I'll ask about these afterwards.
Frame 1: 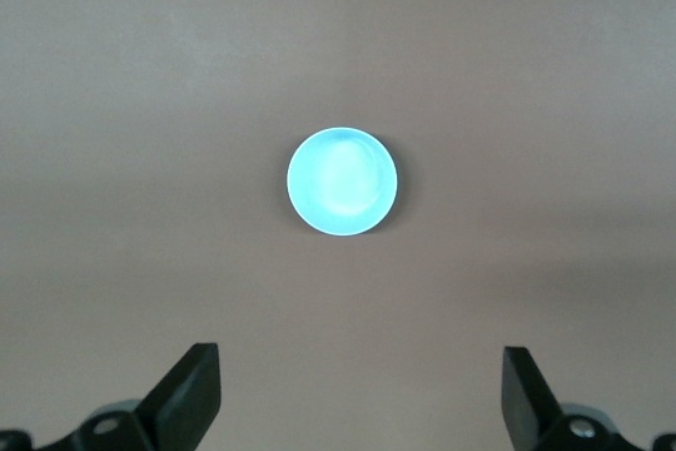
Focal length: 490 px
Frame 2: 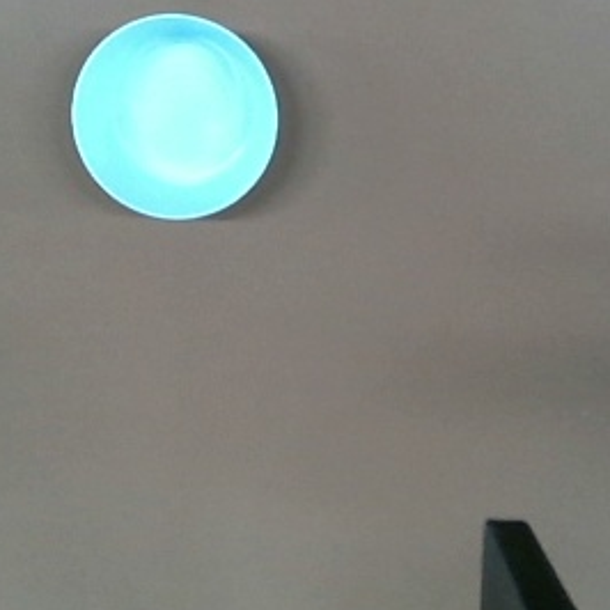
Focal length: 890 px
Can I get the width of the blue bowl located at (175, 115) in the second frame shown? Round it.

5 inches

